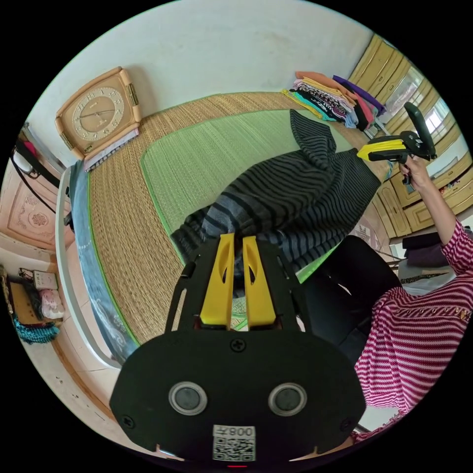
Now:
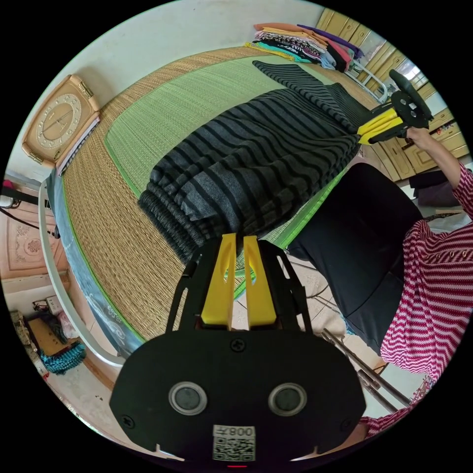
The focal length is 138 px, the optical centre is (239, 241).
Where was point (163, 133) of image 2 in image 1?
[198, 179]
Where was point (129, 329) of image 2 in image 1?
[132, 340]
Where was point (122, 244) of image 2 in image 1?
[145, 269]
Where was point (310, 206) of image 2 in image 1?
[302, 274]
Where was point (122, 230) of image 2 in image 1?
[148, 258]
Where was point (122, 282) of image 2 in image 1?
[137, 301]
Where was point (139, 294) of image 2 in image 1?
[152, 314]
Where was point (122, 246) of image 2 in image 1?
[144, 271]
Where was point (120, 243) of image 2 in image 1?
[143, 268]
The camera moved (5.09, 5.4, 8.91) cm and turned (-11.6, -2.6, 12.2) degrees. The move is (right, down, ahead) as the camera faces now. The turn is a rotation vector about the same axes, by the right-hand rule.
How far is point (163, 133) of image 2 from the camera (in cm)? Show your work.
Match in image 1: (198, 179)
Lens distortion: too large to triangulate
Depth by eye ≈ 26.9 cm
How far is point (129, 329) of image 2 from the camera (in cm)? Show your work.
Match in image 1: (132, 340)
Lens distortion: too large to triangulate
Depth by eye ≈ 24.7 cm
